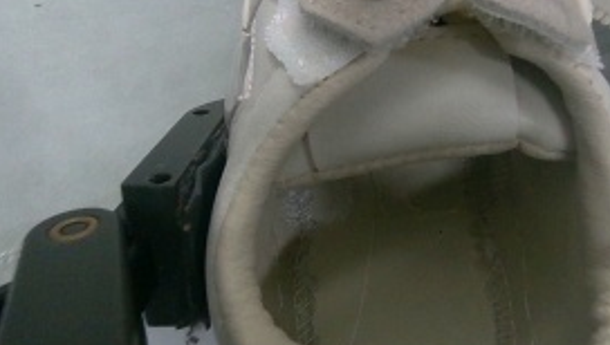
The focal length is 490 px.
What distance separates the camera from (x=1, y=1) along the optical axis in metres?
0.17

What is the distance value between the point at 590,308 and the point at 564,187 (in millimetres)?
19

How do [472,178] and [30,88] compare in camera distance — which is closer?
[472,178]

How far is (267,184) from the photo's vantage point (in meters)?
0.07

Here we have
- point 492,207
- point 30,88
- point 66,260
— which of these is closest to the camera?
point 66,260

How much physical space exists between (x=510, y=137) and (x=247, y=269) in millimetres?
44

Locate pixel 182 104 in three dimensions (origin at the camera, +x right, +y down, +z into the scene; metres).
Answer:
(-0.037, -0.021, 0.154)

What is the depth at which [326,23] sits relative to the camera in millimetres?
68

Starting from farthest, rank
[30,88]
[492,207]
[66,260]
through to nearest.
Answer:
[30,88], [492,207], [66,260]

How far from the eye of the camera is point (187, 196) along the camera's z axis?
0.08 m

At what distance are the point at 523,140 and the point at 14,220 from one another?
0.13 meters

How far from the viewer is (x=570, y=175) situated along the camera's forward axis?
0.07 meters

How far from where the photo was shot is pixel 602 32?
0.552ft

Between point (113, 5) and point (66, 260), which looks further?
point (113, 5)

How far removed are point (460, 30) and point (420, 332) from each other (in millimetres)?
58

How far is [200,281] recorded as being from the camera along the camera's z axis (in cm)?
7.9

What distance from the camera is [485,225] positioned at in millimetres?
93

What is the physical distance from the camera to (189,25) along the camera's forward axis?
16.6 centimetres

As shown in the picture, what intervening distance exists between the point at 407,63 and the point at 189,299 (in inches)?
1.94

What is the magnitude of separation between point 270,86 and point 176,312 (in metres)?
0.04

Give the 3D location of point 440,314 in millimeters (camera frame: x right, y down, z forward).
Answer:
(27, 28, 94)

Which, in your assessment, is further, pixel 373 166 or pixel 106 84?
pixel 106 84

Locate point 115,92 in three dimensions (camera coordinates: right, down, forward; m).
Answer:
(-0.058, -0.025, 0.155)
